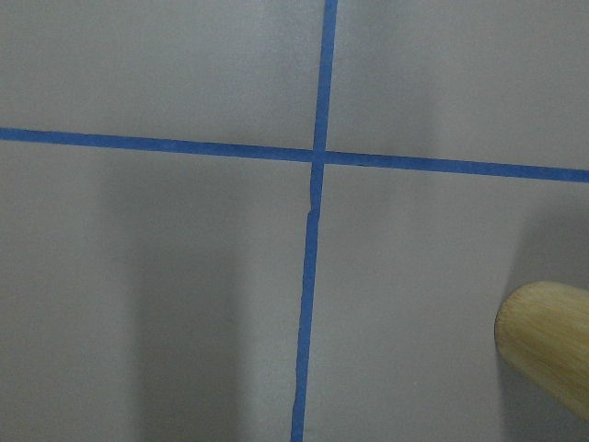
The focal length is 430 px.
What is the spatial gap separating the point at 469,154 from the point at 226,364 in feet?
0.859

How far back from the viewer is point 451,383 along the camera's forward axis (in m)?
0.351

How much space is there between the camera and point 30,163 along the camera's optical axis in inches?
13.61

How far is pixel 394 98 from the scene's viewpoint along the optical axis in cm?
34.1

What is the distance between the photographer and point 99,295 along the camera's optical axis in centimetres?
35.0

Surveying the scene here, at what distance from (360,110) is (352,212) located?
0.270 ft

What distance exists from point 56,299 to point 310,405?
228 mm

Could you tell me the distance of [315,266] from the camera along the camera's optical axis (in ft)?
1.140

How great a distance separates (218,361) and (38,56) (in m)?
0.287

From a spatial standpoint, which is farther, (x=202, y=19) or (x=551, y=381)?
(x=202, y=19)

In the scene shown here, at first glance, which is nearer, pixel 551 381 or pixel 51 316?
pixel 551 381

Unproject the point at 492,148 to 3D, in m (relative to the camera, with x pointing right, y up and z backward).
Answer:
(0.158, 0.057, -0.342)

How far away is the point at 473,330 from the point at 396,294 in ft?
0.230

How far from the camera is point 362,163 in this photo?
0.343m

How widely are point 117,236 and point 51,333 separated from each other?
0.099 m

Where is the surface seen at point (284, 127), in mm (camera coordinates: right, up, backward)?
(-9, 74, -342)

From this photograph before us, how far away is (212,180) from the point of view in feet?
1.132

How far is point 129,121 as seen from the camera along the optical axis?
343 millimetres

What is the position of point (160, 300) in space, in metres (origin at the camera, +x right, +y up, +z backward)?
(-0.111, -0.067, -0.350)

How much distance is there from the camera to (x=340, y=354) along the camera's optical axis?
0.351 meters

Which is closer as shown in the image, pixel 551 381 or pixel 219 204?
pixel 551 381
